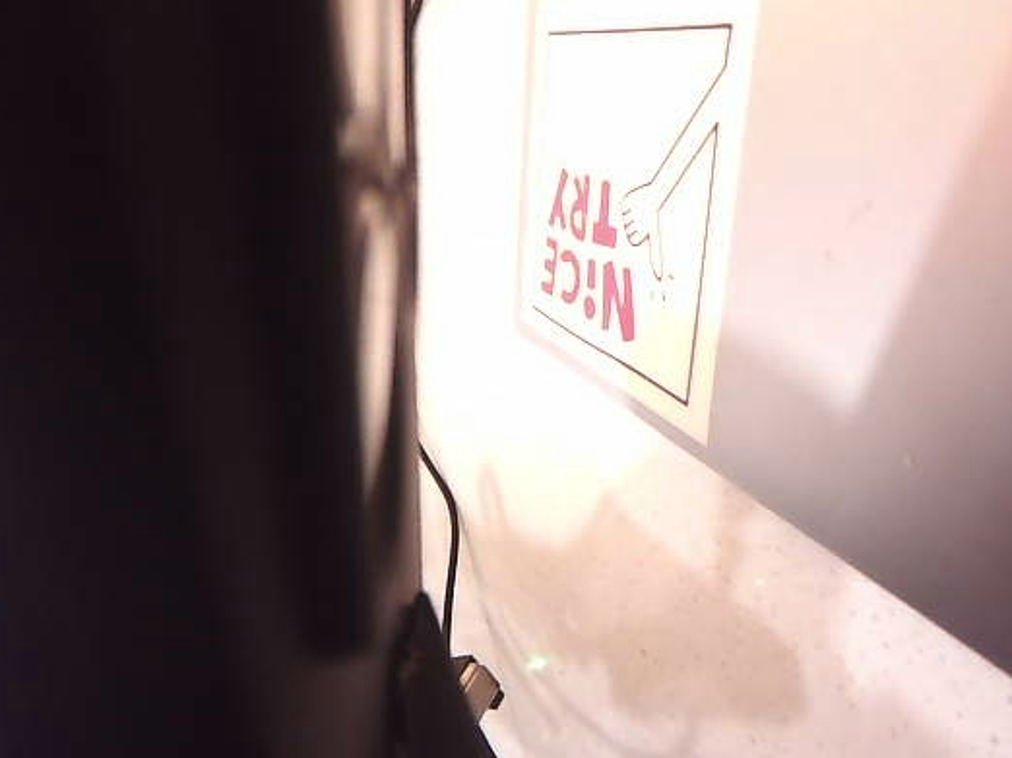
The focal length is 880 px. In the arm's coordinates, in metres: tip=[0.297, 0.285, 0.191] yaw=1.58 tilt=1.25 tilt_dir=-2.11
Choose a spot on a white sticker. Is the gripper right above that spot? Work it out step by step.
White sticker: at (636, 218)
Where the gripper would land: (961, 553)
Offset right in the image ≈ -0.082 m
Offset up in the image ≈ 0.051 m
Image right, in the arm's axes = (cos(yaw), sin(yaw)) = (cos(1.58), sin(1.58)) = (-0.009, 1.000)
Image up, in the arm's axes = (-sin(yaw), cos(yaw)) = (-1.000, -0.009)
Move = offset right × image right + offset up × image up = -0.082 × (-0.009, 1.000) + 0.051 × (-1.000, -0.009) = (-0.050, -0.082) m
New position = tip + move = (0.297, 0.285) + (-0.050, -0.082) = (0.247, 0.203) m
Length of the move = √((-0.050)² + (-0.082)²) = 0.096 m
Lined up (within 0.02 m)? 0.096 ≥ 0.02, so no
